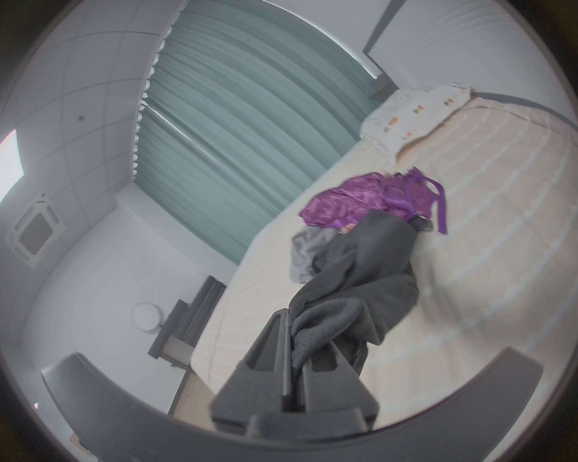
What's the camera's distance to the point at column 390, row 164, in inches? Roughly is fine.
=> 19 in
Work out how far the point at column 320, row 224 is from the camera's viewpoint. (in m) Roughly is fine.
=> 0.48 m
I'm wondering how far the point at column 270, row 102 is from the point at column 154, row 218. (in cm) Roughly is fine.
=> 267 cm
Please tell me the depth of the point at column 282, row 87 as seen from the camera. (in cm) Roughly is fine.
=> 107 cm
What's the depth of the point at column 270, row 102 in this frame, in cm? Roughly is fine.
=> 117 cm
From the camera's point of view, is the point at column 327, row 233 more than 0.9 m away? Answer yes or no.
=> No
